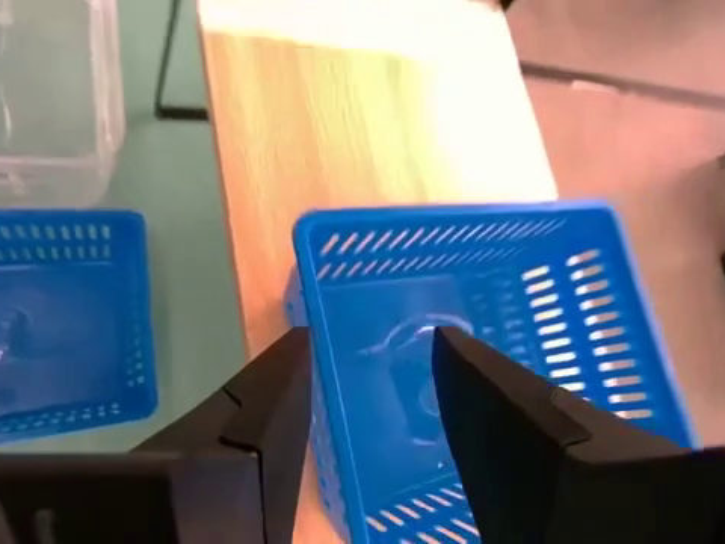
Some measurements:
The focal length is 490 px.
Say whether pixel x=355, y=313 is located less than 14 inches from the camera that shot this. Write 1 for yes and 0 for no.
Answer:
1
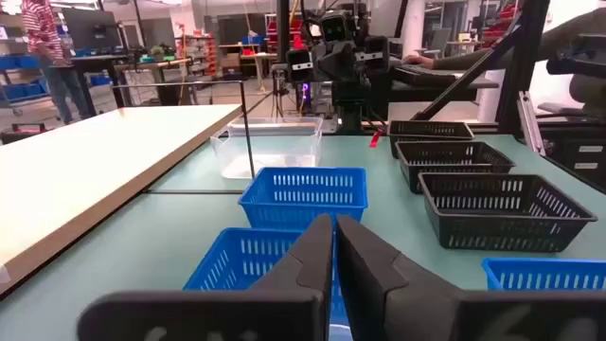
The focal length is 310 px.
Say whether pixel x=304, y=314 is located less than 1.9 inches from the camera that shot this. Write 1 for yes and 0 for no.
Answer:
1
